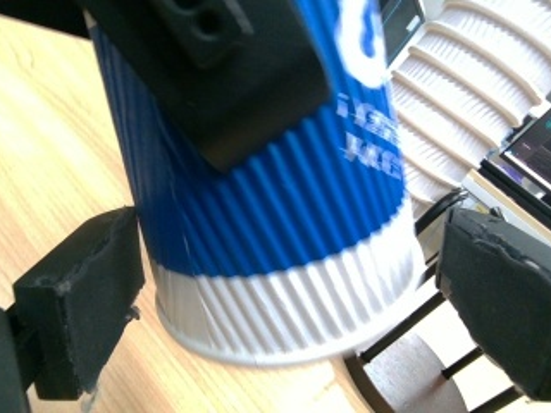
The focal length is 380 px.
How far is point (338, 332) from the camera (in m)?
0.070
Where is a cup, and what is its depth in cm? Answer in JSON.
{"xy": [274, 233], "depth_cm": 6.3}
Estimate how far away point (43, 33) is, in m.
0.378
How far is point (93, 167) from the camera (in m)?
0.256
